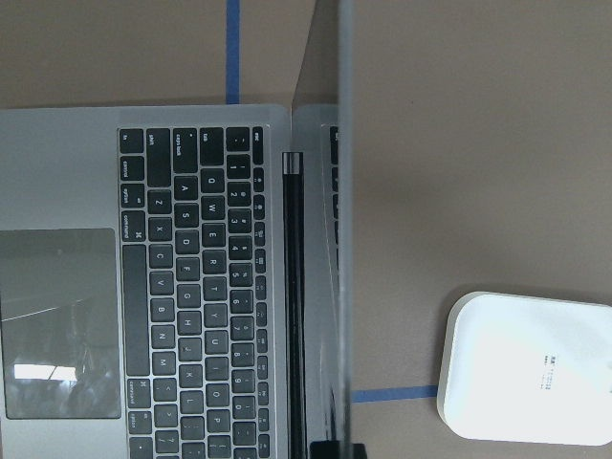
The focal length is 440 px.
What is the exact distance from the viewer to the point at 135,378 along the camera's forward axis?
0.323 m

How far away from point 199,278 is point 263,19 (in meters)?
0.200

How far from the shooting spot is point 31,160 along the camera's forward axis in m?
0.311

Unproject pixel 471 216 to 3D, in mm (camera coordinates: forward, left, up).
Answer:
(360, -134, 12)

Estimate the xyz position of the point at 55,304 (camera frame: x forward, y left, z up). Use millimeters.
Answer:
(316, 178, -52)

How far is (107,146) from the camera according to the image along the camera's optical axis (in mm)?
316

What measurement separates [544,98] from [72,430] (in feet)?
1.466

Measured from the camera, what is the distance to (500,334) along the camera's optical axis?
0.357 metres

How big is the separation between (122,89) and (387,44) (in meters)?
0.203

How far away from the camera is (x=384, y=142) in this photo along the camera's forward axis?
13.72 inches

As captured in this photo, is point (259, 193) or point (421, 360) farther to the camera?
point (421, 360)

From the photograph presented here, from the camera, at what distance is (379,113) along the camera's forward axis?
34.7 cm

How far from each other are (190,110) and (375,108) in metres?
0.140

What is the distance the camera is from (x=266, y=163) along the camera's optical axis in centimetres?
32.9

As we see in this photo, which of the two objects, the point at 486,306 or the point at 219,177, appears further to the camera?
the point at 486,306

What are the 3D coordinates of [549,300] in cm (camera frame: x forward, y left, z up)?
(36.2, -19.9, -5.7)

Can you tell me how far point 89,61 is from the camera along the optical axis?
319 millimetres

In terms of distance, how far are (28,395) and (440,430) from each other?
1.041 feet

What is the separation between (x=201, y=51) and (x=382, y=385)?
29.5 centimetres

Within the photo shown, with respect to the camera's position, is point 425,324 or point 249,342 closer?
point 249,342

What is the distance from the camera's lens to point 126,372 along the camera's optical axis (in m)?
0.322
